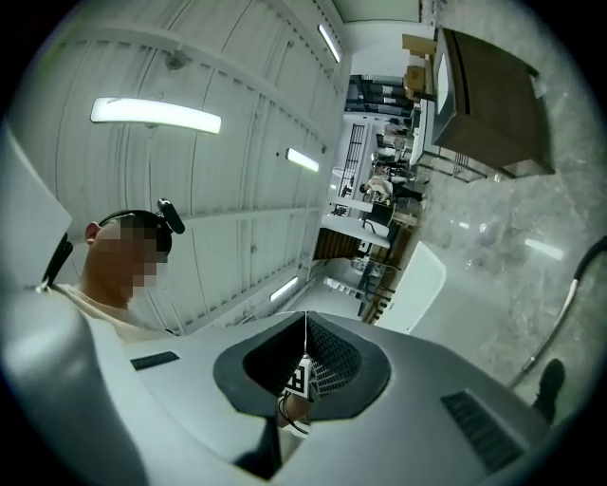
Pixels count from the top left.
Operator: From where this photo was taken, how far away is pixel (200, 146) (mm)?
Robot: around 1196 mm
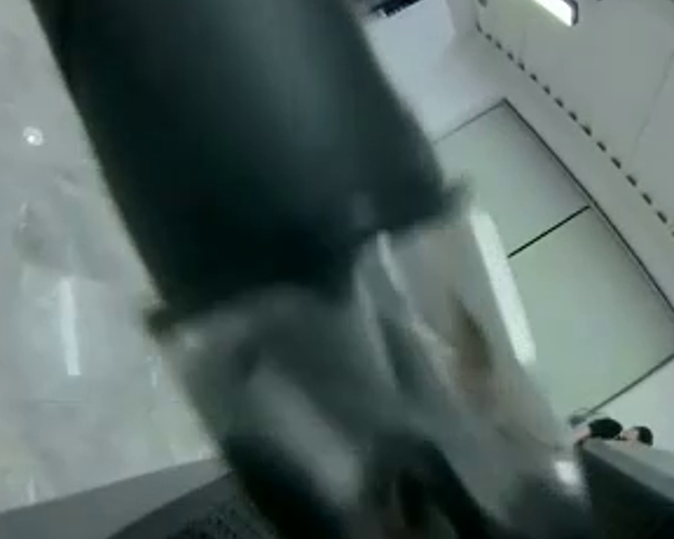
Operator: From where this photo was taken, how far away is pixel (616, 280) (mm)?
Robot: around 2729 mm
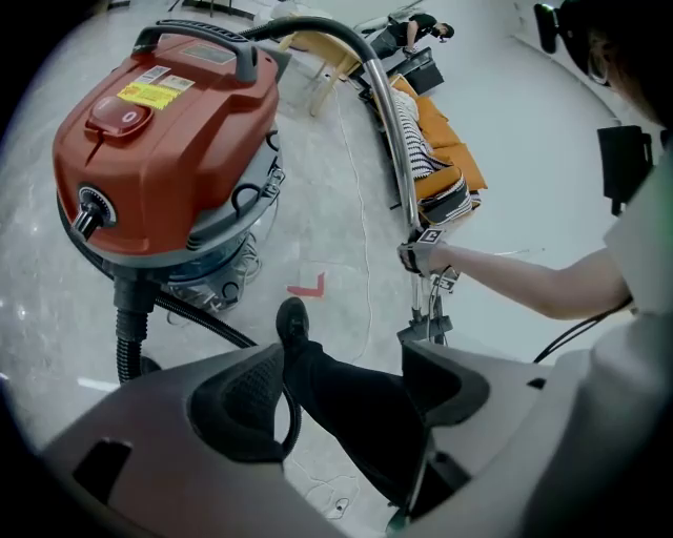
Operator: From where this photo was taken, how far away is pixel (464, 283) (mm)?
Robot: around 1242 mm
